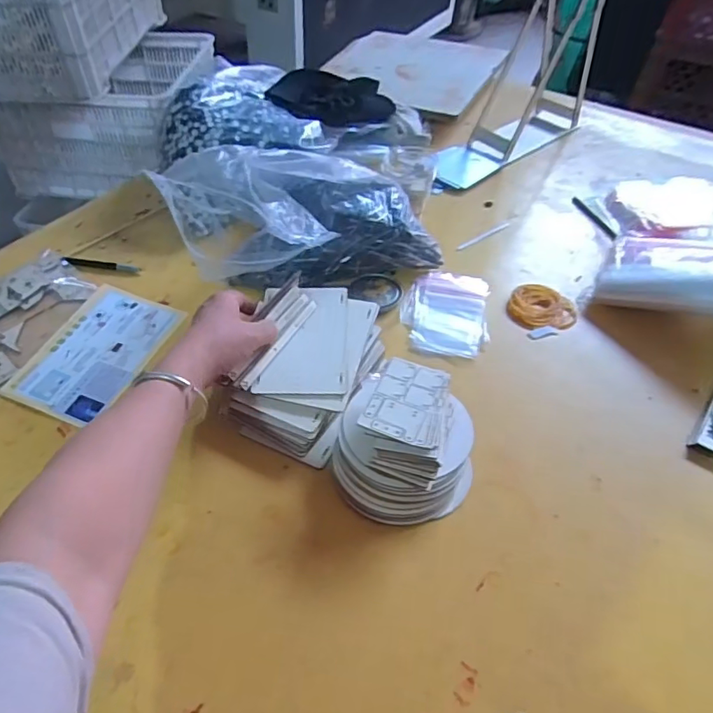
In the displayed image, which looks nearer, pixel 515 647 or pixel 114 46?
pixel 515 647

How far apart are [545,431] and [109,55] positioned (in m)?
1.470

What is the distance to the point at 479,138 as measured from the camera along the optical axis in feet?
3.223

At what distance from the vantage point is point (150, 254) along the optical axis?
0.746 meters

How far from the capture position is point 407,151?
0.918m

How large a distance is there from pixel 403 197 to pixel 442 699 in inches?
22.70

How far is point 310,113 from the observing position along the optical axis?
0.933m

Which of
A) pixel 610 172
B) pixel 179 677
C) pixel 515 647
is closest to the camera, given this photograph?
pixel 179 677

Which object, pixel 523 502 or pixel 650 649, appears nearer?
pixel 650 649

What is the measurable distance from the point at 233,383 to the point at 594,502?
1.213ft

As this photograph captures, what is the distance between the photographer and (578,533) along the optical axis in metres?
0.484

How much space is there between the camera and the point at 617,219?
820mm

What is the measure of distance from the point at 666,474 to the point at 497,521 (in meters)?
0.177

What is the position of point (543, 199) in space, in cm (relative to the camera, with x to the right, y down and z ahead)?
(27.4, -22.9, 87.6)

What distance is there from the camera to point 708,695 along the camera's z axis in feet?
1.326

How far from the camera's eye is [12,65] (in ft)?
4.474

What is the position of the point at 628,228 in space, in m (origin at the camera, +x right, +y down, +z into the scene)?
(0.362, -0.164, 0.799)

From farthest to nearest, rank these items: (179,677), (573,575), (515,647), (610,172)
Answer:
(610,172)
(573,575)
(515,647)
(179,677)

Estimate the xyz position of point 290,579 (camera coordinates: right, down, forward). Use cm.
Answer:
(-6.1, 20.3, 43.2)

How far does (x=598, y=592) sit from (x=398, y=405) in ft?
0.757

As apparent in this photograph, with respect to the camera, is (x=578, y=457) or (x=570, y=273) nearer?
(x=578, y=457)

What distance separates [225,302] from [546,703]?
1.447 ft

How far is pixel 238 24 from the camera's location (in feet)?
7.663
